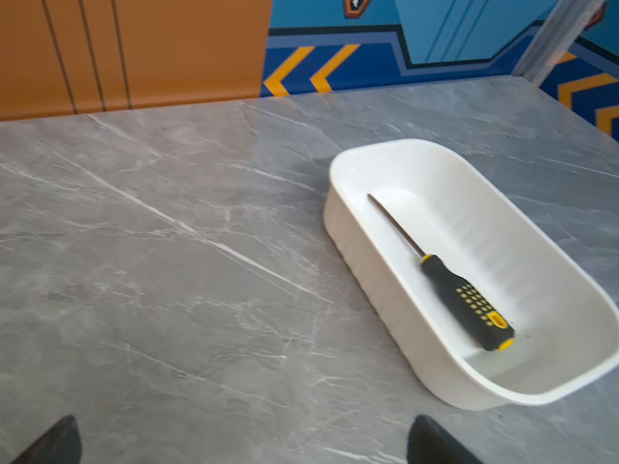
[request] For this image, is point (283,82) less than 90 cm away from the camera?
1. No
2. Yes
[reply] 2
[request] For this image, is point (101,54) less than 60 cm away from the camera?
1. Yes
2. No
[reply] 1
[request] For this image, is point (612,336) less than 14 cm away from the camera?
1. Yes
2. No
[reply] 2
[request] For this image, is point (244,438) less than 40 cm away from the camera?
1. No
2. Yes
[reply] 2
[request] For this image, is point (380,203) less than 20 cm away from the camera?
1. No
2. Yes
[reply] 1
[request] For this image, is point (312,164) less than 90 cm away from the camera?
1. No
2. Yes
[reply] 2
